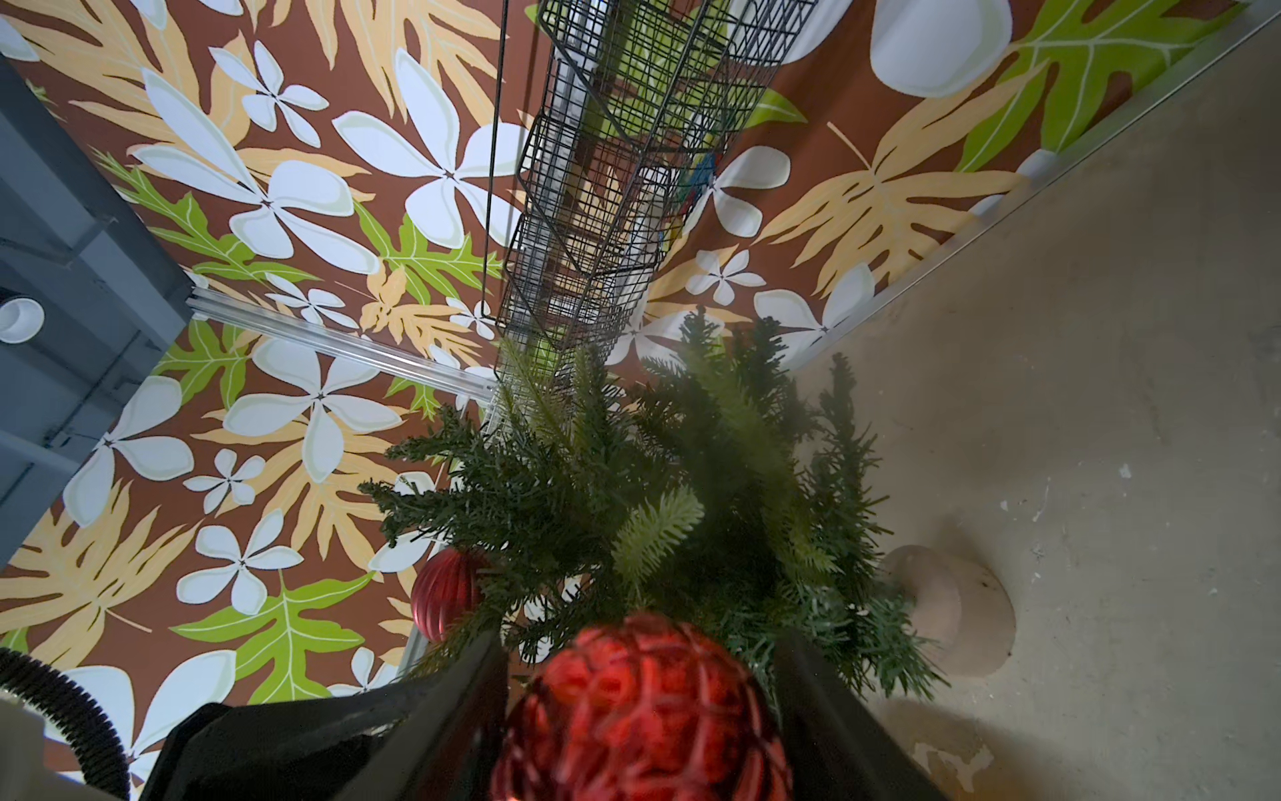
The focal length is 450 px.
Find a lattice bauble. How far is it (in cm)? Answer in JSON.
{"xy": [641, 715], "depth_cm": 7.1}
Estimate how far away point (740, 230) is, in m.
0.51
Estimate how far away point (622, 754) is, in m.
0.07
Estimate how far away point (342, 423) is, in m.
0.82
